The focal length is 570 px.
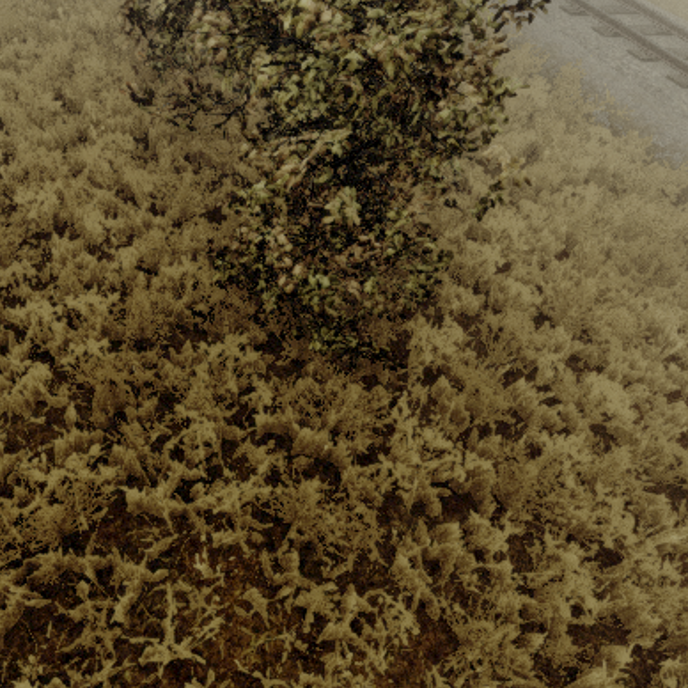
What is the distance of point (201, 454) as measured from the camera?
4766 mm

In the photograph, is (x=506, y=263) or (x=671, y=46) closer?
(x=506, y=263)

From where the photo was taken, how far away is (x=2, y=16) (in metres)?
8.22

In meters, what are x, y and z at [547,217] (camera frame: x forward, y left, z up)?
(8.01, -2.73, 1.78)

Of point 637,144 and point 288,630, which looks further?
point 637,144

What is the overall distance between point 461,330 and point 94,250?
4283 millimetres

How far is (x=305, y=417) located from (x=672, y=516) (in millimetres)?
3412

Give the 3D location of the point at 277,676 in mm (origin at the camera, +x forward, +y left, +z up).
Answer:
(4011, 470, -2149)

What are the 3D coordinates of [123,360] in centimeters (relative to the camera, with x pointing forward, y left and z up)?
(502, 202, -15)

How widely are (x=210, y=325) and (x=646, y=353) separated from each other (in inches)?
199

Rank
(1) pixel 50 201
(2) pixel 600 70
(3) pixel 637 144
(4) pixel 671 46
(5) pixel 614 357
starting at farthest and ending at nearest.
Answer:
(4) pixel 671 46 → (2) pixel 600 70 → (3) pixel 637 144 → (5) pixel 614 357 → (1) pixel 50 201

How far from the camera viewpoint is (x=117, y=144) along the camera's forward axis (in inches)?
276

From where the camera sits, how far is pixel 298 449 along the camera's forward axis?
5.35 meters

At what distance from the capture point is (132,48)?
840 centimetres

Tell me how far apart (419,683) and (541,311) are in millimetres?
4380

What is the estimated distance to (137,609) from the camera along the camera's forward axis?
4359mm

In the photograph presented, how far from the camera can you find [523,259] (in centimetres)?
774

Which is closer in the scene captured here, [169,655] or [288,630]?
[169,655]

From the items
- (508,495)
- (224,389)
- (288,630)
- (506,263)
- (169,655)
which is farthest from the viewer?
(506,263)

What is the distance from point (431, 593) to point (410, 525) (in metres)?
0.64

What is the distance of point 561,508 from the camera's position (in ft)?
18.1

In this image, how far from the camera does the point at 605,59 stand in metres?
11.4

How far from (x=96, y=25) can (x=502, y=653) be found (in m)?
10.1
